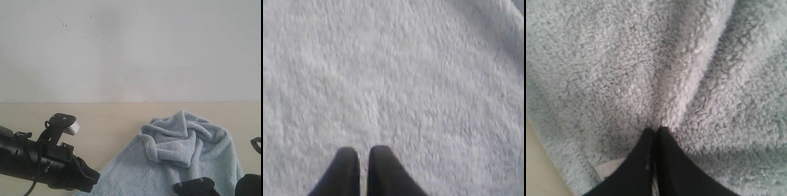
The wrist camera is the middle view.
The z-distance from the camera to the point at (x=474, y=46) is 27.5 centimeters.
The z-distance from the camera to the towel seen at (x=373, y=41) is 24.7 centimeters.
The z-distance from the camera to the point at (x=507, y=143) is 26.1 centimeters.
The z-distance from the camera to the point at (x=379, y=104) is 23.6 centimeters.
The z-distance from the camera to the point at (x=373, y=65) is 24.2 centimeters.
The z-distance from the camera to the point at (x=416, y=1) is 26.7 centimeters.
